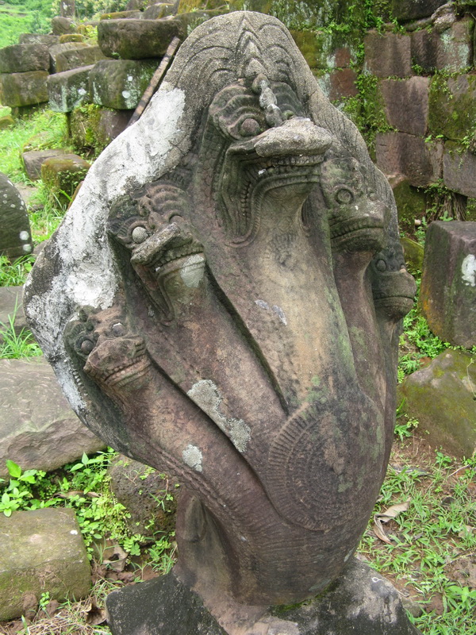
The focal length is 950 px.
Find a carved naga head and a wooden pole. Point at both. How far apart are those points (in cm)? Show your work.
Carved naga head: at (236, 312), depth ≈ 191.6 cm
Wooden pole: at (155, 81), depth ≈ 378.5 cm
Offset across the image ≈ 98.5 cm
Depth offset = 378.5 - 191.6 = 186.9 cm
Distance = sqrt(offset across the image^2 + depth offset^2) = sqrt(98.5^2 + 186.9^2) = 211.3 cm
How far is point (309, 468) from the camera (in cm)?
190.6
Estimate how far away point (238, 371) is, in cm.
191.2
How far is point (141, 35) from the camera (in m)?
3.86
